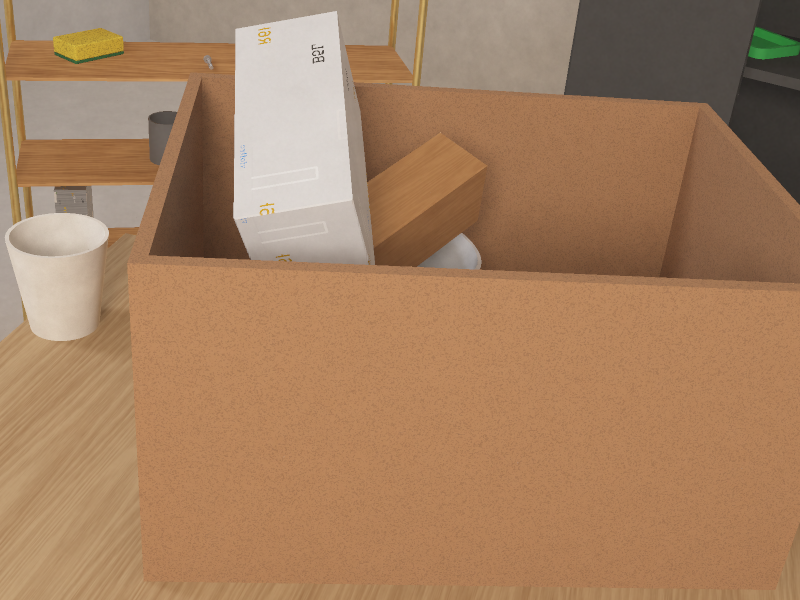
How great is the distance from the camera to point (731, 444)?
0.618 metres

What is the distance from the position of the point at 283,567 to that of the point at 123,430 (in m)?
0.191

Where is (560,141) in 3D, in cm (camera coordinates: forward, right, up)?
(82.8, 12.6, 12.4)

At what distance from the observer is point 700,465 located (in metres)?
0.625

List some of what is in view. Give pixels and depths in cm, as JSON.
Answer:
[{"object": "box", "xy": [299, 145], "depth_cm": 61.0}]

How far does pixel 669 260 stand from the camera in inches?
34.40

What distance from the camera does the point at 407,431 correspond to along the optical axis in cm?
59.8

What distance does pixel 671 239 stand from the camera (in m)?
0.871

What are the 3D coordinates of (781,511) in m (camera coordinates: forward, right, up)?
(0.647, 0.234, -0.129)

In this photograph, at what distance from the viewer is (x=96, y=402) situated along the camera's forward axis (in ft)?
2.602

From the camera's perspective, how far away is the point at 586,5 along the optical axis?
5.574 feet

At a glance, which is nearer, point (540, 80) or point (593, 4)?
point (593, 4)

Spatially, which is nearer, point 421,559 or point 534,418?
point 534,418

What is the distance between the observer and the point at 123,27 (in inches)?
163.94

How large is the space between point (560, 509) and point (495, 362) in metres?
0.117

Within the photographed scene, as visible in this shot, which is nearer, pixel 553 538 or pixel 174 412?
pixel 174 412

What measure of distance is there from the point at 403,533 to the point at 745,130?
1476mm

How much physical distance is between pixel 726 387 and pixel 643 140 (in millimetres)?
294
